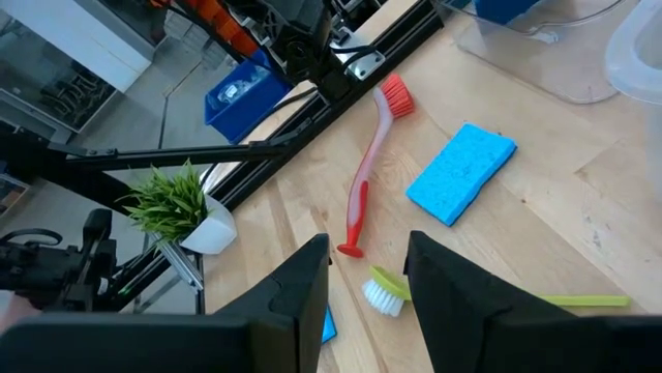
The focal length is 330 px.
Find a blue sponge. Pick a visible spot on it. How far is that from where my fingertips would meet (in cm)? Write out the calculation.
Where the fingertips would meet: at (364, 244), depth ≈ 10.9 cm
Blue sponge: at (445, 190), depth ≈ 34.0 cm
Ahead = object depth - fingertip depth = 34.0 - 10.9 = 23.1 cm
Right of the fingertips ≈ 10.5 cm
Down from the fingertips ≈ -1.6 cm
Total distance = √(ahead² + right² + down²) = √(23.1² + 10.5² + (-1.6)²) = 25.4 cm
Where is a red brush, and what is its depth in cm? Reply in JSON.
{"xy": [394, 102], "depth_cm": 44.1}
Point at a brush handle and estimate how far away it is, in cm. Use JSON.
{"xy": [357, 203], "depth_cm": 39.1}
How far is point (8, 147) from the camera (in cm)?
41.0
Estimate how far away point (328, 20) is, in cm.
45.3
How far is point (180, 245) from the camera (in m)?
0.498
